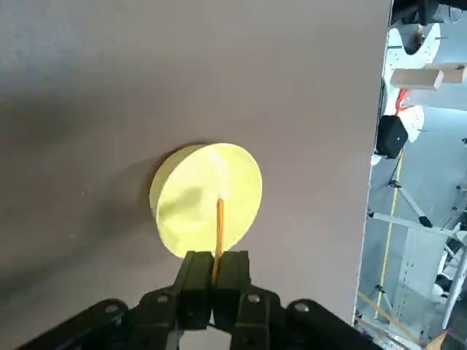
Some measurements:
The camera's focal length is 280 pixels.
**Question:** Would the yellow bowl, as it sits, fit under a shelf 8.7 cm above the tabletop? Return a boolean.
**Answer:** true

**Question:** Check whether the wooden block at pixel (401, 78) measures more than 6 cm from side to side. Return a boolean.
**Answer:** true

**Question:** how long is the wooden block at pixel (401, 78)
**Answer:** 28.5 cm

